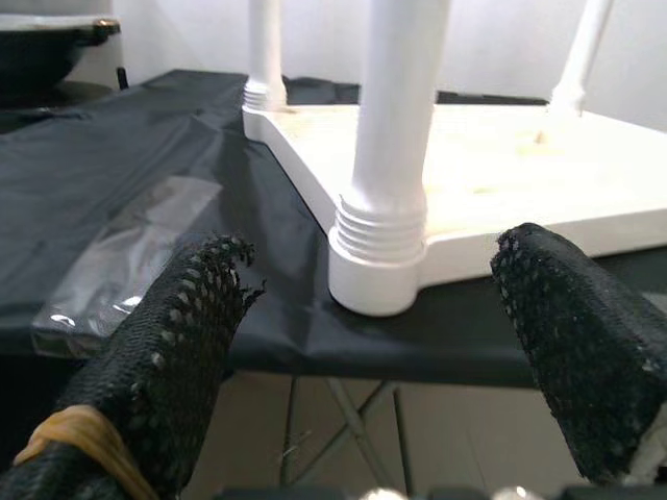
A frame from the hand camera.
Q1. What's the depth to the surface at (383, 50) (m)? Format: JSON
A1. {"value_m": 0.18}

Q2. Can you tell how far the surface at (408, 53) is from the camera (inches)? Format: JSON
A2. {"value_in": 7}

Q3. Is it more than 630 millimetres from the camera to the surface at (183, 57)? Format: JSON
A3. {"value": true}

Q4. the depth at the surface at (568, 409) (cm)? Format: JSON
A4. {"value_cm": 7}

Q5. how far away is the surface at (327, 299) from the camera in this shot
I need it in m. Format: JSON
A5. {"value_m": 0.26}

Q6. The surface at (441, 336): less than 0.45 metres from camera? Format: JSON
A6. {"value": true}

